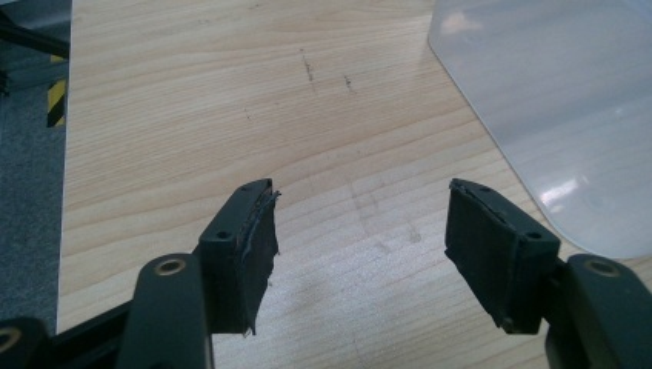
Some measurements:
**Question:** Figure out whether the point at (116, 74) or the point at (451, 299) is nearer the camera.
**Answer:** the point at (451, 299)

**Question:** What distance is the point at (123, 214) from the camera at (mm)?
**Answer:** 169 millimetres

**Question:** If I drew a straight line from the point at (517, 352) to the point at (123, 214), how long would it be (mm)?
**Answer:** 191 millimetres

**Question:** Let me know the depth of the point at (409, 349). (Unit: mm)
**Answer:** 135 millimetres

